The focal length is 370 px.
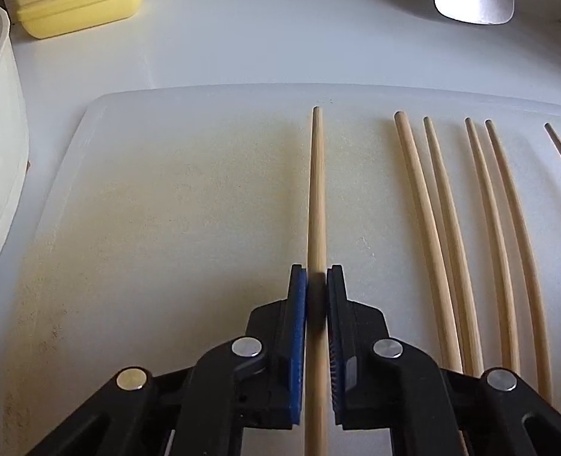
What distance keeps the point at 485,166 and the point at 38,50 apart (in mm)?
373

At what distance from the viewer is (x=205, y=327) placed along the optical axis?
0.433ft

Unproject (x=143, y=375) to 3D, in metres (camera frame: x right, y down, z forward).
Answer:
(-0.030, 0.033, 0.073)

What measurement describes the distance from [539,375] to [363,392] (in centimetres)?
10.2

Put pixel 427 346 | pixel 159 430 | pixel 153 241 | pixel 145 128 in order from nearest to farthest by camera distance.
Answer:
pixel 159 430, pixel 427 346, pixel 153 241, pixel 145 128

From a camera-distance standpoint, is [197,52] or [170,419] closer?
[170,419]

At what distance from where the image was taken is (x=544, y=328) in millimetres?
123

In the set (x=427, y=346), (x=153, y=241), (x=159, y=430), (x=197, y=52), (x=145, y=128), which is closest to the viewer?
(x=159, y=430)

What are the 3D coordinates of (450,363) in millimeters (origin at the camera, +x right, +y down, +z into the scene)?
(62, 53, 121)

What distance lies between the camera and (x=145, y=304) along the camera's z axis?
0.136m

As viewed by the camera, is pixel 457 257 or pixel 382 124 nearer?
pixel 457 257

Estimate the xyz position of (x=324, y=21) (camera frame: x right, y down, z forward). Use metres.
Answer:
(0.034, -0.173, 0.273)

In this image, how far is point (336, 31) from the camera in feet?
0.863

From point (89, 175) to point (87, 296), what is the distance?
0.215ft

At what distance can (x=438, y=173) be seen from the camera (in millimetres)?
167

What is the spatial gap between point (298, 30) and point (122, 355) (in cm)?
25.5

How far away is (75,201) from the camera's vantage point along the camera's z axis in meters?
0.161

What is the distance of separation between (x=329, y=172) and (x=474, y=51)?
0.689 feet

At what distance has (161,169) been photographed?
171 millimetres

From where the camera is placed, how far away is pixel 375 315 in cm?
9.3

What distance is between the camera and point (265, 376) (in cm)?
7.6

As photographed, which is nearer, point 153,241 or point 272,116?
point 153,241

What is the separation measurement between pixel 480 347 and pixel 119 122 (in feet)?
0.690
